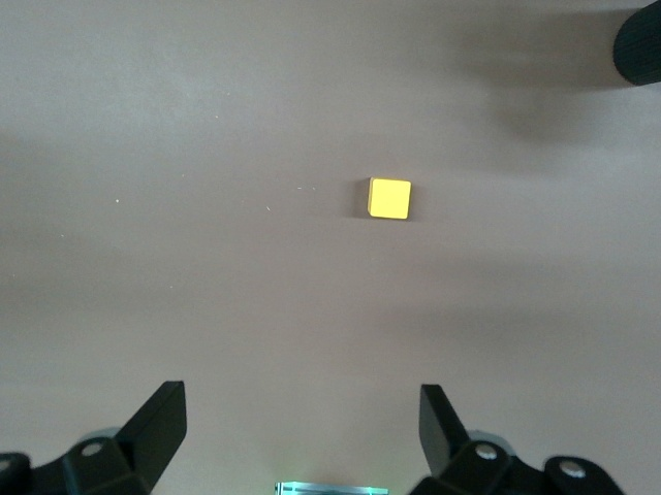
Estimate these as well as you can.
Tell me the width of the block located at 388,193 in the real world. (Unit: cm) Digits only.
5.4
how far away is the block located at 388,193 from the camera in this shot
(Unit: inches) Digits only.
20.8
